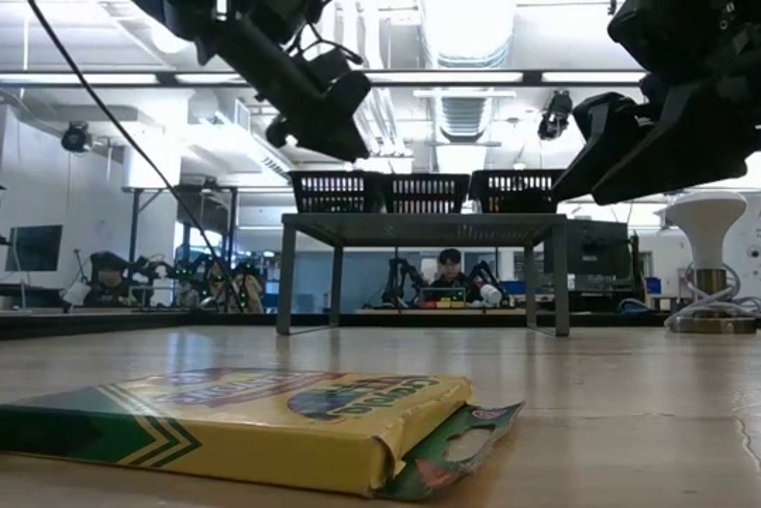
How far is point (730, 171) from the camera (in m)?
0.255
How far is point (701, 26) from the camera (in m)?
0.261
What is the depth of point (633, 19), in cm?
28.0
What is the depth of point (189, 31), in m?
0.496
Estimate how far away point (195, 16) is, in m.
0.472
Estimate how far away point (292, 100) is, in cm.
52.9
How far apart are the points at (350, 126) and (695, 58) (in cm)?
40.5
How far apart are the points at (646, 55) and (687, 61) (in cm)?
2.8
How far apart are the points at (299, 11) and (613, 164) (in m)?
0.411
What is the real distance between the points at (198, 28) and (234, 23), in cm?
4.7
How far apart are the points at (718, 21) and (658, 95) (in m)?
0.063
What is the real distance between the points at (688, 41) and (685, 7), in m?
0.019
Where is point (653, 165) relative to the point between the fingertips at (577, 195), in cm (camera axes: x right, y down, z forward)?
3.5, -1.3, -2.9
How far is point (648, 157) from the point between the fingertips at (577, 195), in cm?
4.7
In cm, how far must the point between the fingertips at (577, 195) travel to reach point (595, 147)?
5.0
